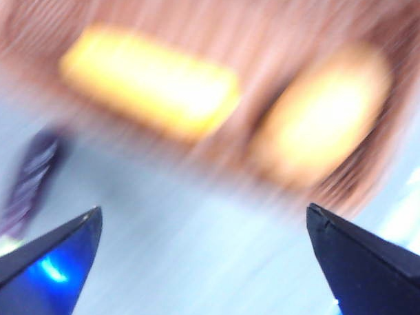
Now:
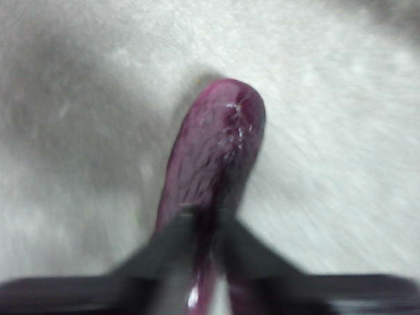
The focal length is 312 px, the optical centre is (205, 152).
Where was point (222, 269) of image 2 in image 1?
on the gripper
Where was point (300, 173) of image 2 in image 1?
[123, 163]
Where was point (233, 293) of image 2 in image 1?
on the gripper
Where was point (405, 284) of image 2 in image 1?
on the gripper
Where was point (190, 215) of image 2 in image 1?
on the gripper
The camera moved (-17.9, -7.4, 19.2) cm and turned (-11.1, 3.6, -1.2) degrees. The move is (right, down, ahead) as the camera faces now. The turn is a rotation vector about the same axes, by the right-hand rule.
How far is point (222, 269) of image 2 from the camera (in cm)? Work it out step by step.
Match in image 1: it moves with the camera, so can't triangulate
Estimated depth ≈ 11.6 cm
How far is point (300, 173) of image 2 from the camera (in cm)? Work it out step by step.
Match in image 1: (123, 163)
Lens distortion: small
Without the rotation = (123, 163) rotated by (11.1, -3.6, 1.2) degrees = (101, 100)
Shift in x = 101 - 300 = -199 px
Pixels from centre = 101 - 205 = -104 px
Depth = (focal length · move right - pixels from centre · move ahead) / shift = (312 · (-17.9) - (-104) · 19.2) / (-199) = (-5584.8 - (-1996.8)) / (-199) = -3588 / (-199) = 18.0 cm
